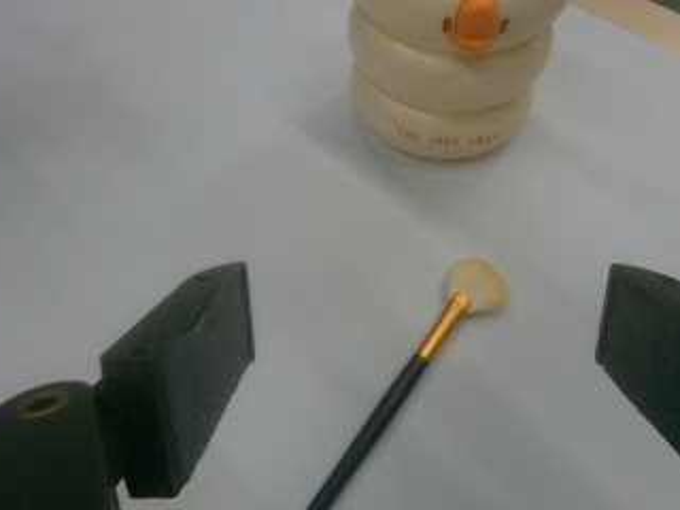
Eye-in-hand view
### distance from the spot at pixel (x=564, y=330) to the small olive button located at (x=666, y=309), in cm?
Not found.

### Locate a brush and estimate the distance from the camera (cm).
(x=426, y=345), 18.9 cm

